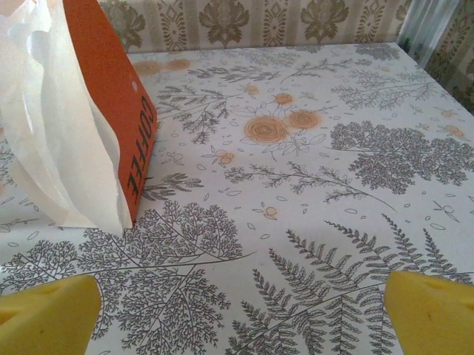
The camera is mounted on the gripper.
left or right the orange box at (111, 96) = Left.
left or right the filter papers at (52, 126) = Left.
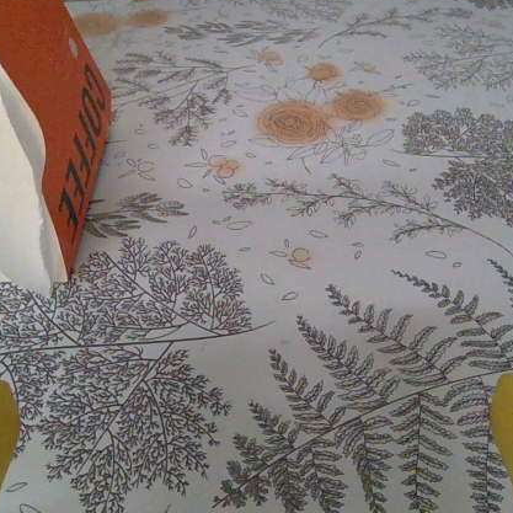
left or right the orange box at (37, 46) = Left.
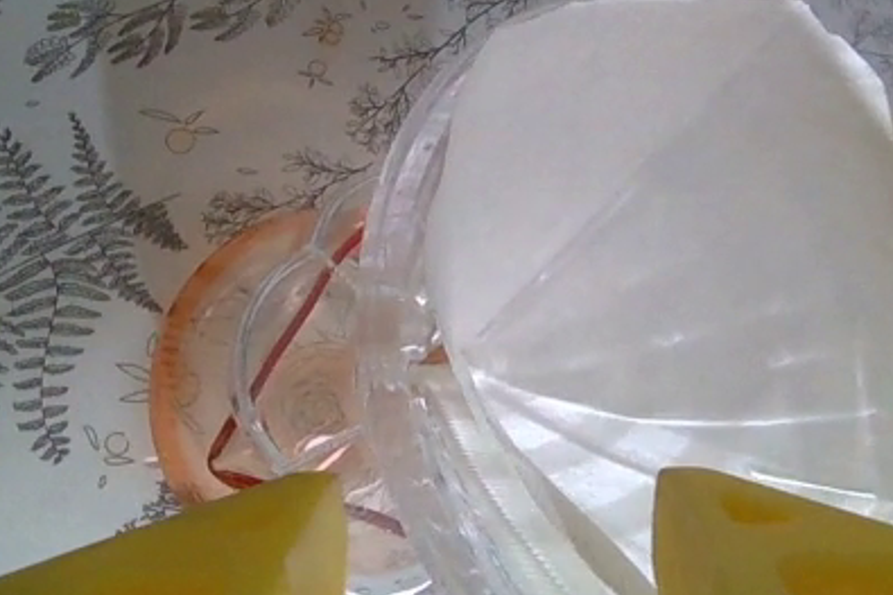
left or right the white paper filter at (729, 256) = Right.
